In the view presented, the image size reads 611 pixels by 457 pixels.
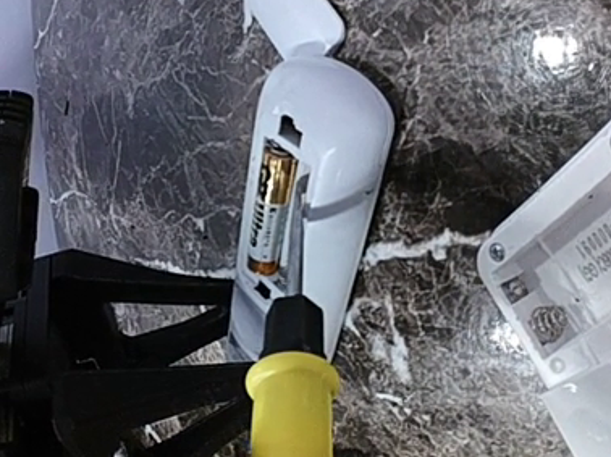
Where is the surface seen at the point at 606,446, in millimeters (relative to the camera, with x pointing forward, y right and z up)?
(93, 60, -43)

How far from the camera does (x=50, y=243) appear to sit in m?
0.584

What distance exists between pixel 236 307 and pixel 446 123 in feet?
0.358

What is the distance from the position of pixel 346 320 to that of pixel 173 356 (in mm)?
83

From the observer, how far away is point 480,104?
0.401 feet

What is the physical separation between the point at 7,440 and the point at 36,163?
1.591 ft

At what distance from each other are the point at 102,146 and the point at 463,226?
0.943 feet

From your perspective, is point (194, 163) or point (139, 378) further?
point (194, 163)

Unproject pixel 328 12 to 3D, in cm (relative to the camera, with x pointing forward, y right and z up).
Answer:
(15.3, 0.7, 6.3)

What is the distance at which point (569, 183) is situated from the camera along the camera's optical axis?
94mm

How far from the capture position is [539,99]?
11.0 cm

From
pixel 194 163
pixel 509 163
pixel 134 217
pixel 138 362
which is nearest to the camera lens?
pixel 509 163

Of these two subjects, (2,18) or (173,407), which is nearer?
(173,407)

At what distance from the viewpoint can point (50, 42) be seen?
17.27 inches

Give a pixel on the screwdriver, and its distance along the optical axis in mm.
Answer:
(283,446), 93 mm

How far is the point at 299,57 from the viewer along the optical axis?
152 mm

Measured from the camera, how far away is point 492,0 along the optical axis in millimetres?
113

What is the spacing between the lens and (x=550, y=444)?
0.123m
